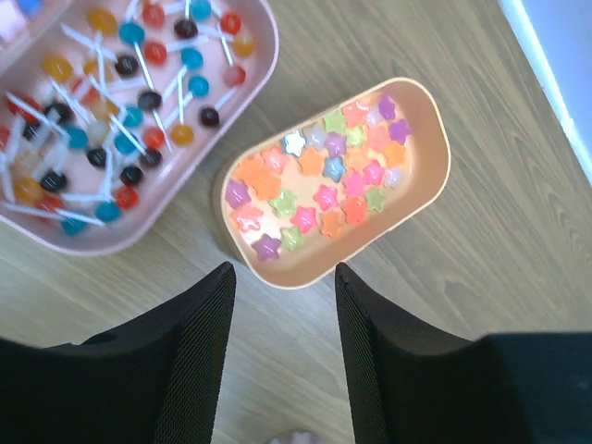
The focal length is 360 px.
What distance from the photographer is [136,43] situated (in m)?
0.221

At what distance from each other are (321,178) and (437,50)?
0.168 metres

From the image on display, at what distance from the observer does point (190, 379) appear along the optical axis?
0.089 m

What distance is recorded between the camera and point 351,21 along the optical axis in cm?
29.2

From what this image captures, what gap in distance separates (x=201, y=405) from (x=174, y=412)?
0.023 m

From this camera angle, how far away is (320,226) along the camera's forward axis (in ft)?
0.994

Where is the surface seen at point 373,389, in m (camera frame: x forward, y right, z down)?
(0.075, 0.016, 0.034)

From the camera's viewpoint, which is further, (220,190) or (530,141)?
(530,141)

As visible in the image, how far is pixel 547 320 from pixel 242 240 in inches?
16.34

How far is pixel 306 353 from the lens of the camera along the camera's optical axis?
1.031 feet

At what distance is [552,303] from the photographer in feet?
1.489

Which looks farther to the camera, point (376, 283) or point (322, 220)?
point (376, 283)

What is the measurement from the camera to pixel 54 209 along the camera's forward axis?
0.703 ft

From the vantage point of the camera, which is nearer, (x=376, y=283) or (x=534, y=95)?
(x=376, y=283)

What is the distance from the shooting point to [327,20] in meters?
0.284

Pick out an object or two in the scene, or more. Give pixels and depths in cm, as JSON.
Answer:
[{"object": "candies", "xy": [325, 199], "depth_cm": 30.0}, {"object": "pink tray", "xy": [102, 241], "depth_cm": 21.9}, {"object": "peach tray", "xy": [421, 194], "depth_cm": 31.3}]

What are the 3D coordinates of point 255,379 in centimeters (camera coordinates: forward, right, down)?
(29.7, -3.5, 12.6)
